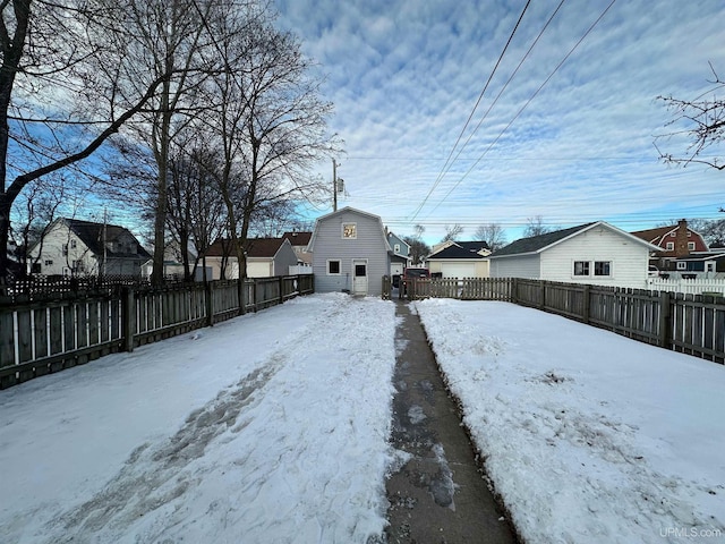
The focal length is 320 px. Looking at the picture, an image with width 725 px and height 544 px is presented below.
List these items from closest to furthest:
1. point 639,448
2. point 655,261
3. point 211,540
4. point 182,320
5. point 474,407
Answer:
point 211,540
point 639,448
point 474,407
point 182,320
point 655,261

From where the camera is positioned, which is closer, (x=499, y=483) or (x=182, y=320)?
(x=499, y=483)

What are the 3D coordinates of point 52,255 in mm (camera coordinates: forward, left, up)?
(35188, 33863, 1795)

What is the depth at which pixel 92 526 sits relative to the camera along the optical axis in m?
2.03

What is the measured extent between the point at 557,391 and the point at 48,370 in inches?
271

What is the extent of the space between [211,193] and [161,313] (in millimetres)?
7513

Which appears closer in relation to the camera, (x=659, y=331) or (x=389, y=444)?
(x=389, y=444)

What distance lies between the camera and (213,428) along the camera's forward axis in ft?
10.7

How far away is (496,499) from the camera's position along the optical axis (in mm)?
2314

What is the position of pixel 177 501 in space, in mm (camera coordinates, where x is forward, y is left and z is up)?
(2229, 1282, -1588)

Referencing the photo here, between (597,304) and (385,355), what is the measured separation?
6.10 meters

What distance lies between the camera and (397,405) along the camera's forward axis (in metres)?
3.96

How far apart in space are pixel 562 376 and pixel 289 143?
12.4 meters

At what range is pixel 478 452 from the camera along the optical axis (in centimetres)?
291

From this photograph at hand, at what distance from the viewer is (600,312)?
8.15 m

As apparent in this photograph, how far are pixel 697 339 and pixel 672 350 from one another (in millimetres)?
544

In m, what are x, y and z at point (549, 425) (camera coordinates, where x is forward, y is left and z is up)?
(3.18, -1.85, -1.52)

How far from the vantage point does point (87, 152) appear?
18.4 feet

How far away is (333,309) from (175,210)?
7.21 metres

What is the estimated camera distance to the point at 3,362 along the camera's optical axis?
399cm

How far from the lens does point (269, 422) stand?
3.39 metres

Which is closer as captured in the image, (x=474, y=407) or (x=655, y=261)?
(x=474, y=407)

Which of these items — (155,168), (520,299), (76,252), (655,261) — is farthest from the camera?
(655,261)
